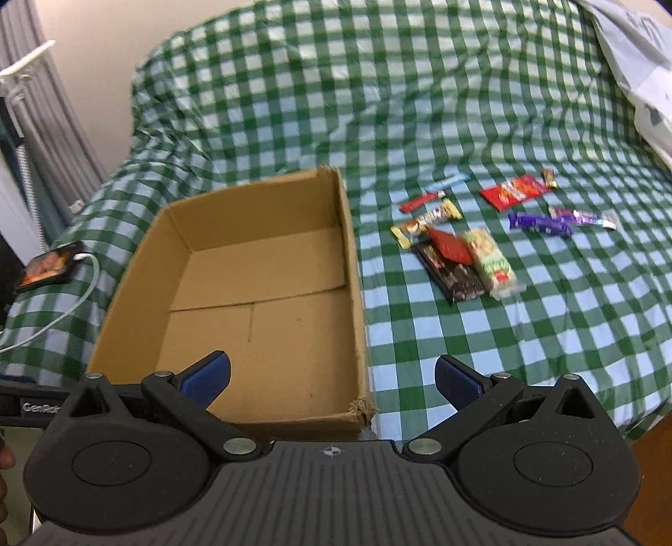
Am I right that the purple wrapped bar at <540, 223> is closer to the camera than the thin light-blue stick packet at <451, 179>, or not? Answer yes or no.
yes

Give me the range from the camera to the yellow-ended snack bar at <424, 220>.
It's 470 millimetres away.

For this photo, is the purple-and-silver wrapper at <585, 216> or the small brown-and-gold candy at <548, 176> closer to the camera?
Looks like the purple-and-silver wrapper.

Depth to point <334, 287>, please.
Approximately 400 millimetres.

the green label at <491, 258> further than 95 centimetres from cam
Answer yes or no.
no

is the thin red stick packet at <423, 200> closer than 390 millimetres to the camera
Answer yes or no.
no

